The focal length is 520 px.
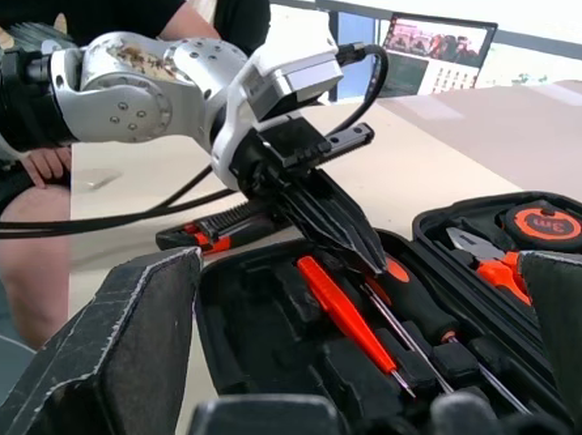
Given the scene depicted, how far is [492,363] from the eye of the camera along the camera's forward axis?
23.9 cm

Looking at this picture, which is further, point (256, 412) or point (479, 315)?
point (479, 315)

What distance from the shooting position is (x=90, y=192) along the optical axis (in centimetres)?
47.7

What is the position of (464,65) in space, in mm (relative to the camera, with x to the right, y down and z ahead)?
(317, -276, 940)

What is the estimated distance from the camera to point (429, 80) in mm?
1006

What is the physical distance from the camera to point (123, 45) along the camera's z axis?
32.3 centimetres

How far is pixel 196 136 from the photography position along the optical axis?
1.131ft

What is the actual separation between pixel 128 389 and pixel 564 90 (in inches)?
34.68

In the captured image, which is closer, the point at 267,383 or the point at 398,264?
the point at 267,383

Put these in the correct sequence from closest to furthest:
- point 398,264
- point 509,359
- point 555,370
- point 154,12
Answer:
point 555,370 < point 509,359 < point 398,264 < point 154,12

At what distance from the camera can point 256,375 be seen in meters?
0.25

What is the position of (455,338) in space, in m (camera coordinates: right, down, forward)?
(0.086, 0.063, 0.261)

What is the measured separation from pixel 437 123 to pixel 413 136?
63mm

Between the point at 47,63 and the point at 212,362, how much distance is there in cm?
20.2

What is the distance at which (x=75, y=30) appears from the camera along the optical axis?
0.94m

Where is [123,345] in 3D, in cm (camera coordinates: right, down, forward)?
(-2.1, 1.6, 6.4)

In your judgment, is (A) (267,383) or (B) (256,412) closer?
(B) (256,412)

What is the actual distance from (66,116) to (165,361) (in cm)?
28.0

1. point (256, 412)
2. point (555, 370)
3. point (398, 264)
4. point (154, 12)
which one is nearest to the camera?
point (256, 412)

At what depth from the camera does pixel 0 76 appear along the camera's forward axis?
1.037 feet

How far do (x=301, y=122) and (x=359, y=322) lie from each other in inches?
4.71

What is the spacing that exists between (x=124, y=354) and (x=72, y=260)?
338 mm

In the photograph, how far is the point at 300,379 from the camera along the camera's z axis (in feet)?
0.82
